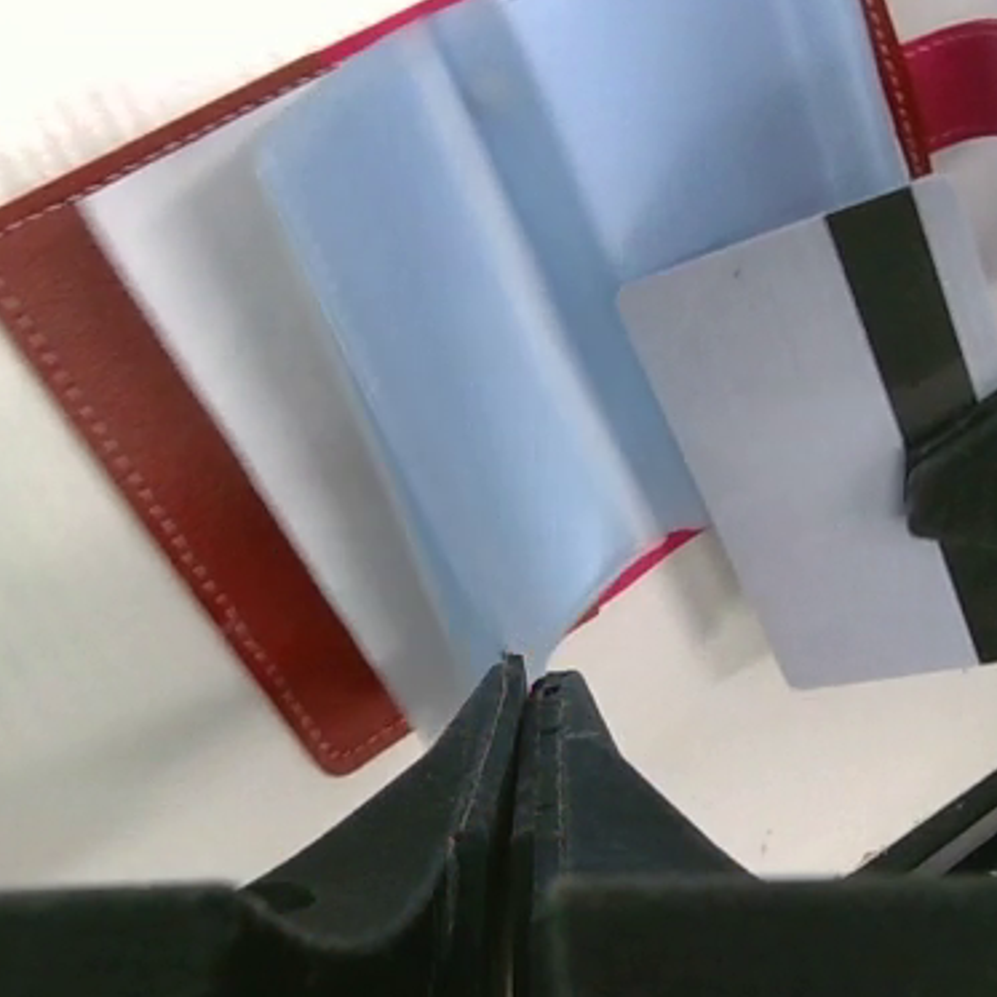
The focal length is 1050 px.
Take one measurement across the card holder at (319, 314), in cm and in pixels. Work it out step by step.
Actual size: about 15.8 cm
Edges: (133, 510), (918, 118)
Size in pixels = sqrt((918 - 133)^2 + (510 - 118)^2) = 877 px
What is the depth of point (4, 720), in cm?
16.0
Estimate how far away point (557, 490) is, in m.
0.185
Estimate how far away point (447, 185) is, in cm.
16.4
